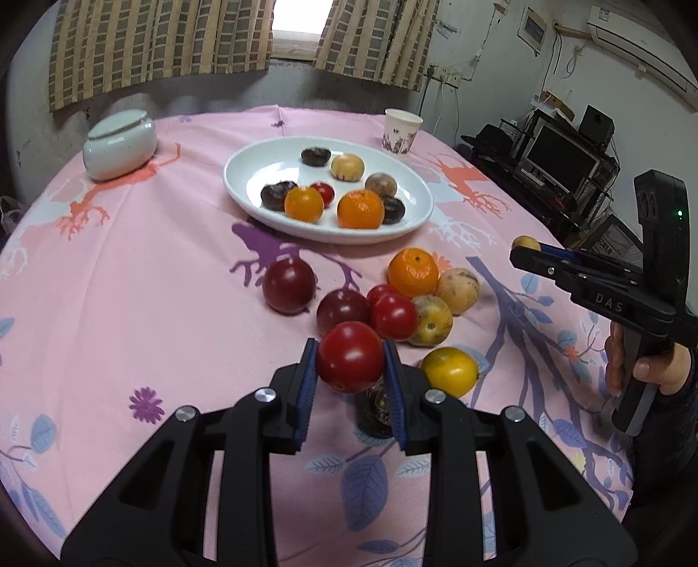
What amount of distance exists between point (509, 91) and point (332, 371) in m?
1.783

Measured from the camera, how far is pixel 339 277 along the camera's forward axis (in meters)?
0.225

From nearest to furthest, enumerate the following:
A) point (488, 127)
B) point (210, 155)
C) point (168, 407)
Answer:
point (168, 407), point (210, 155), point (488, 127)

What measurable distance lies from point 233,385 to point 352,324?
0.097m

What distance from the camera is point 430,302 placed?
18.8 centimetres

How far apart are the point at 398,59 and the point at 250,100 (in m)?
0.586

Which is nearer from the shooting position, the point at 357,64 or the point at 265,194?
the point at 265,194

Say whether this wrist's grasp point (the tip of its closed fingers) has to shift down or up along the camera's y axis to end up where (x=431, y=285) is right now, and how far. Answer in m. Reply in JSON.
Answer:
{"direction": "up", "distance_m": 0.028}

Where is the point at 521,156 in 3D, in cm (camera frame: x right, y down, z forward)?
(106.6, -74.5, 128.3)

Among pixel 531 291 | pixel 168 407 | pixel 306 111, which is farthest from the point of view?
pixel 306 111

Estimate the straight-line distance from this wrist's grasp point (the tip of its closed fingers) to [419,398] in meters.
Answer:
0.058

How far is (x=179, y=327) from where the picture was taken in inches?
6.43

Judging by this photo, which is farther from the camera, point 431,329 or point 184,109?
point 184,109

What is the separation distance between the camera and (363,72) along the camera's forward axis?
0.760 meters

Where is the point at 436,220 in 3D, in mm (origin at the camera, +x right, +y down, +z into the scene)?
(115, -75, 338)

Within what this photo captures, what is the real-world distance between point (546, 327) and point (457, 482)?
0.288 metres

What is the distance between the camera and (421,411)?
0.240 ft

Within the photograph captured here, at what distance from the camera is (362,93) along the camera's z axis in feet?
3.127

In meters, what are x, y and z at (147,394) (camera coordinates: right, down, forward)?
(-0.128, 0.075, 0.123)

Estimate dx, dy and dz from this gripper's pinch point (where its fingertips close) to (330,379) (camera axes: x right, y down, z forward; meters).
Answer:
(-0.007, 0.006, -0.030)

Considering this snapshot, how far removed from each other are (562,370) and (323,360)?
0.265m

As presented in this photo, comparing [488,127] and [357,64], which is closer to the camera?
[357,64]

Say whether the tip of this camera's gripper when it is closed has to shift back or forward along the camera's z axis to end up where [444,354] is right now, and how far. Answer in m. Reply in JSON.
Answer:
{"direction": "forward", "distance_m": 0.031}

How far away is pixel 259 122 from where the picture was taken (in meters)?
0.457

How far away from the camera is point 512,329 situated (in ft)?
0.765

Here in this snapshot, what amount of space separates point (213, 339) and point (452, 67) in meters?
1.439

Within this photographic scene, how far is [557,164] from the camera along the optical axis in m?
1.091
